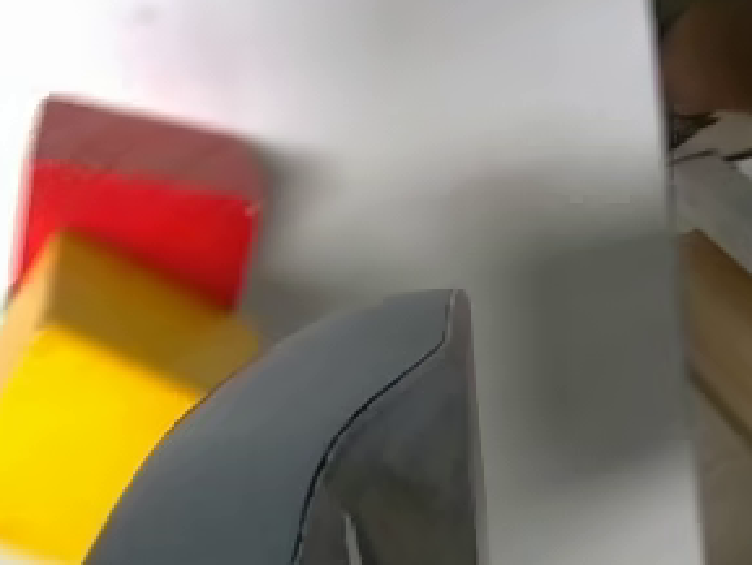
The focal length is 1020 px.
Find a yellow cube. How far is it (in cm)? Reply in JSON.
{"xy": [97, 355], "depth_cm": 14.6}
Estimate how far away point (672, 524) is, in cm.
31.0
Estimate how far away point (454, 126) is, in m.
0.23
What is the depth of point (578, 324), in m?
0.26
